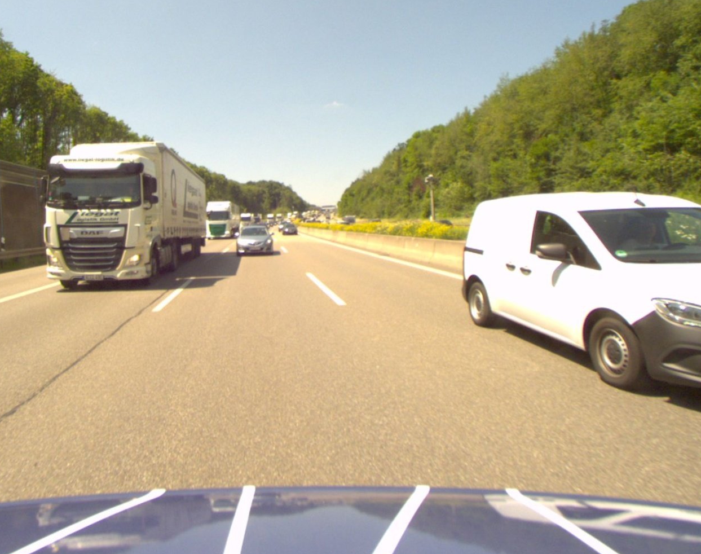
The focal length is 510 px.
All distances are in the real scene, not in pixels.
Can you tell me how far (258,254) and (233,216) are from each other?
29.5 m

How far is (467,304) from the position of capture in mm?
8069

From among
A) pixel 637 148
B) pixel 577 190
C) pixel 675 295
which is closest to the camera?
pixel 675 295

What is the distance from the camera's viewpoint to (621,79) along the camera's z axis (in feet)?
206

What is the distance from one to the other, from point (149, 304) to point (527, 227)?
24.6 feet

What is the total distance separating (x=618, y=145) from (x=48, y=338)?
5553cm

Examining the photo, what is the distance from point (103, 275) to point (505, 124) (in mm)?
74009

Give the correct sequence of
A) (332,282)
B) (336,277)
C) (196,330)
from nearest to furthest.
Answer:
(196,330)
(332,282)
(336,277)

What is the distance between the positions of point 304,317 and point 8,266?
17.3 metres

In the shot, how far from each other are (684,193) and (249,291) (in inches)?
1630

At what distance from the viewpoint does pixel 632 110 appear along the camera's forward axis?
191 ft

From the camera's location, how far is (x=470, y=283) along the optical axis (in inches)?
308

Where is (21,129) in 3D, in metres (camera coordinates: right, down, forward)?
(-48.17, -21.30, 65.51)

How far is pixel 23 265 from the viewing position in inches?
784

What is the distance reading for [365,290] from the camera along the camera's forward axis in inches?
489

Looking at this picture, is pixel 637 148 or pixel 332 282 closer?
pixel 332 282

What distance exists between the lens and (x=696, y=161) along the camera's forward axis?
41.5m

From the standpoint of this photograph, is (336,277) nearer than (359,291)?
No

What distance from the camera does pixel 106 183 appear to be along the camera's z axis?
38.0 ft

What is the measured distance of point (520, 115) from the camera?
75.5m

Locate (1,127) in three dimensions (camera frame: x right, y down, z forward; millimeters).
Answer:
(-47588, -20089, 60563)

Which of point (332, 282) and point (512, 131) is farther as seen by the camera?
point (512, 131)

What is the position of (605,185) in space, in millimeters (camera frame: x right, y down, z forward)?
(22153, -8610, 51612)
